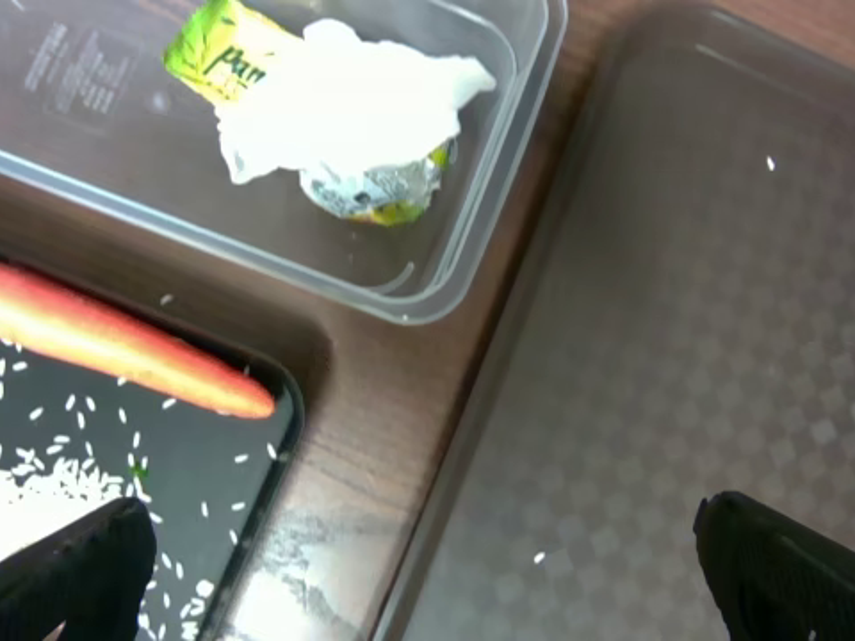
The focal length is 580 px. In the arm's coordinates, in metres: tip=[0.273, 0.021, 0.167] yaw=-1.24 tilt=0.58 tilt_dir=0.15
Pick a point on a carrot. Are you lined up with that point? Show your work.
Carrot: pixel (25, 310)
Spot straight below the gripper: (381, 437)
Offset right in the picture: about -0.145 m
Offset up in the picture: about 0.052 m
Picture right, in the arm's axes = (cos(yaw), sin(yaw)) = (cos(-1.24), sin(-1.24)) = (0.325, -0.946)
Picture up, in the arm's axes = (-sin(yaw), cos(yaw)) = (0.946, 0.325)
Move = offset right * picture right + offset up * picture up = -0.145 * (0.325, -0.946) + 0.052 * (0.946, 0.325) = (0.002, 0.154) m
New position = tip + move = (0.273, 0.021) + (0.002, 0.154) = (0.275, 0.175) m
Distance to move = sqrt(0.002^2 + 0.154^2) = 0.154 m
Lined up (within 0.02 m)? 0.154 >= 0.02, so no
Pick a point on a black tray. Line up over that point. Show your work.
Black tray: pixel (193, 442)
Spot straight below the gripper: (381, 437)
Offset right in the picture: about -0.084 m
Offset up in the picture: about -0.002 m
Picture right, in the arm's axes = (cos(yaw), sin(yaw)) = (cos(-1.24), sin(-1.24)) = (0.325, -0.946)
Picture up, in the arm's axes = (-sin(yaw), cos(yaw)) = (0.946, 0.325)
Move = offset right * picture right + offset up * picture up = -0.084 * (0.325, -0.946) + (-0.002) * (0.946, 0.325) = (-0.029, 0.079) m
New position = tip + move = (0.273, 0.021) + (-0.029, 0.079) = (0.244, 0.100) m
Distance to move = sqrt((-0.029)^2 + 0.079^2) = 0.084 m
Lined up before moving (within 0.02 m)? 0.084 >= 0.02, so no
